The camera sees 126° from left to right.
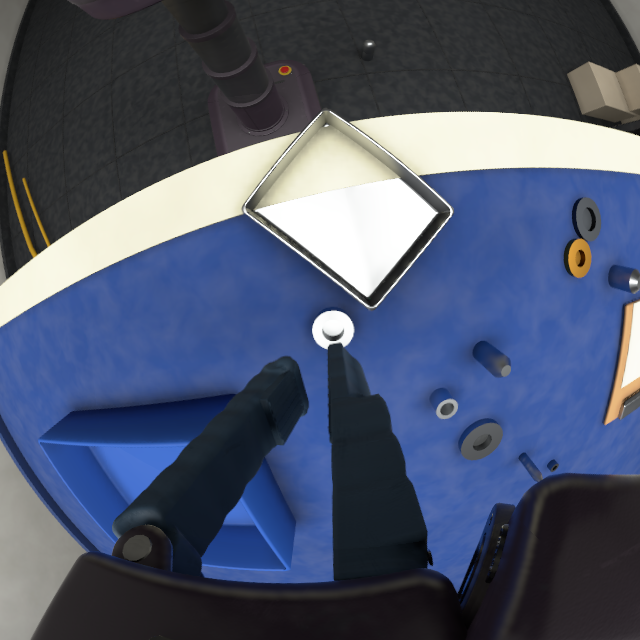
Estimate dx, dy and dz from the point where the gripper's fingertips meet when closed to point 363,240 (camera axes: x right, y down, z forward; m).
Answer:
(0.036, -0.113, 0.095)

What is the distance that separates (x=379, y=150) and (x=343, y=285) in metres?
0.13

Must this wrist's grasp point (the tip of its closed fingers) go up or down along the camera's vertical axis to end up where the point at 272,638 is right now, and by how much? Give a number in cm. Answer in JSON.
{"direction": "down", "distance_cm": 2.1}

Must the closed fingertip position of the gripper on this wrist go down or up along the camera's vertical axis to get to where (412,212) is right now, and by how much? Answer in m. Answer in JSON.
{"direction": "up", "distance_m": 0.143}

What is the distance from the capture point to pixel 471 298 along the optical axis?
30.1 centimetres

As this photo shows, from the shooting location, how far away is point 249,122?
800mm

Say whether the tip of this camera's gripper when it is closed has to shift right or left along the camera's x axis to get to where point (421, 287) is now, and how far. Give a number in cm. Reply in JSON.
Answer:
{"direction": "right", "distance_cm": 10.2}

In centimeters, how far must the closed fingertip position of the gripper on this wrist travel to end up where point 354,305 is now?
13.0

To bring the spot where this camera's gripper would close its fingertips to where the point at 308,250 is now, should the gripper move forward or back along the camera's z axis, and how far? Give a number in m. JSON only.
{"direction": "forward", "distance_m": 0.099}

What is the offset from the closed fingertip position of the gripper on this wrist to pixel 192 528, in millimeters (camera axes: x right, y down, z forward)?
(-54, 44, -110)

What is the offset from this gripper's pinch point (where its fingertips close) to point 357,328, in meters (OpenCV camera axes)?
(0.033, -0.023, 0.124)

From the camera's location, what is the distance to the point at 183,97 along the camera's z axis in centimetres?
100.4

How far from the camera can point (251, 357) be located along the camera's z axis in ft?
1.08

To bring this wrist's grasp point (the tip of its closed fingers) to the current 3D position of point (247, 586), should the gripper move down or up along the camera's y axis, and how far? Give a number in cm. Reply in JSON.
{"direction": "down", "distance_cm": 2.1}

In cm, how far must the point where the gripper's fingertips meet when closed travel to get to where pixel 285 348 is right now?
14.1

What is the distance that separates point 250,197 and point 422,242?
0.17m

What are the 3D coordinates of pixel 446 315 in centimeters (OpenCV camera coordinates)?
(14.2, -0.5, 30.7)

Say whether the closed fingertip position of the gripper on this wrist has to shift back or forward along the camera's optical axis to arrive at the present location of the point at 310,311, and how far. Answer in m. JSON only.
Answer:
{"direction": "forward", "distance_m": 0.120}

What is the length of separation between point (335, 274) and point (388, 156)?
12.9 cm

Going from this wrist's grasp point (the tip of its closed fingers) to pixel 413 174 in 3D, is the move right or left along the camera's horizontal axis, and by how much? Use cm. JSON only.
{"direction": "right", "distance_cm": 7.8}
